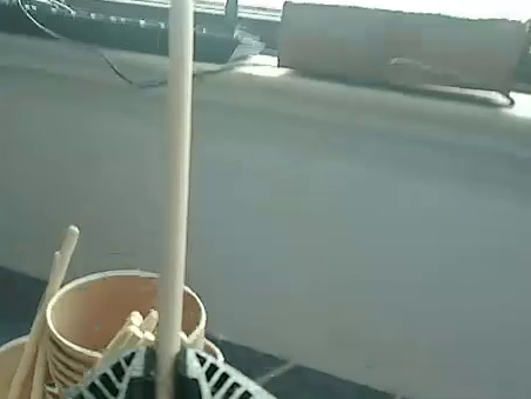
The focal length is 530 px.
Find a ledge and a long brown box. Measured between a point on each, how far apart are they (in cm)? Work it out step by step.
Ledge: pixel (477, 110), depth: about 41.0 cm
Long brown box: pixel (402, 45), depth: about 42.5 cm
Offset across the image: about 7.6 cm
Depth offset = 42.5 - 41.0 = 1.5 cm
Distance = sqrt(offset across the image^2 + depth offset^2) = sqrt(7.6^2 + 1.5^2) = 7.7 cm
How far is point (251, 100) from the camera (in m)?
0.491
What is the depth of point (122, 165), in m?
0.607
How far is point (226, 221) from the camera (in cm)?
57.5
